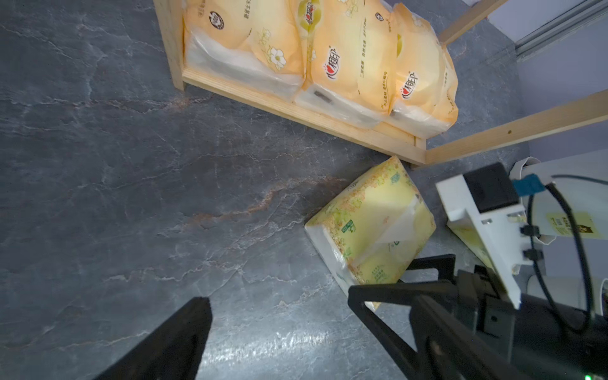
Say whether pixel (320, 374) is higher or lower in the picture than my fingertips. Lower
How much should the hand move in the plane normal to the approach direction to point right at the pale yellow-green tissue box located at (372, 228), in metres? Right by 0.065 m / down by 0.041 m
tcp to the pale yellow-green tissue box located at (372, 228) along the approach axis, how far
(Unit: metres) Approximately 0.108 m
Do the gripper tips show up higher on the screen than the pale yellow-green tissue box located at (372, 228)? No
